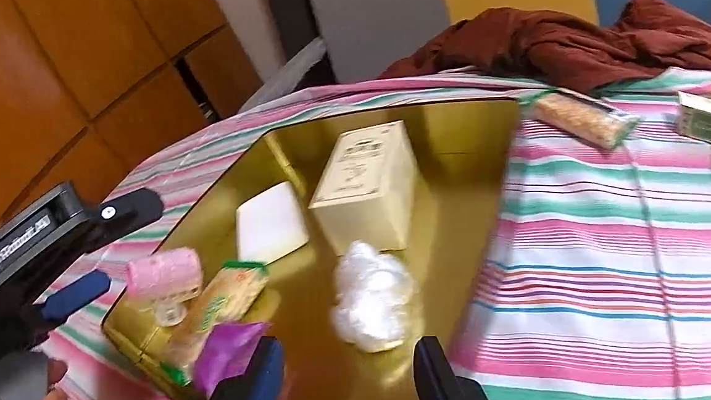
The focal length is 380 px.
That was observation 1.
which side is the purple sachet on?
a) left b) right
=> a
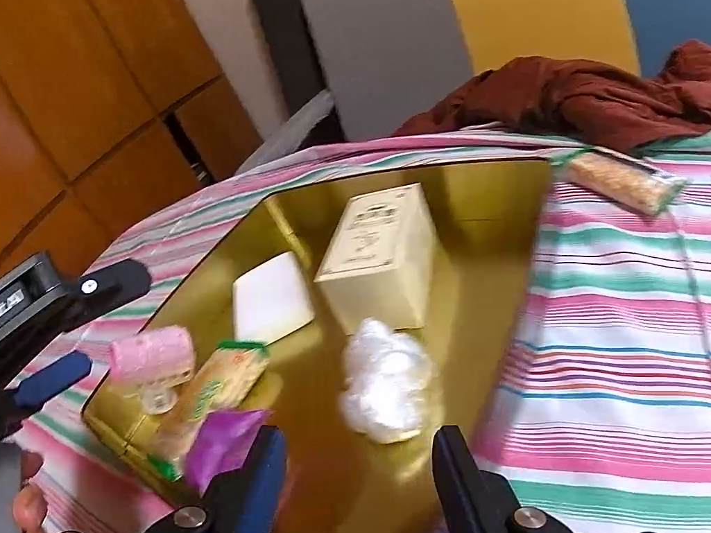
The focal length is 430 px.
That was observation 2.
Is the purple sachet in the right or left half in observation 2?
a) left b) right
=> a
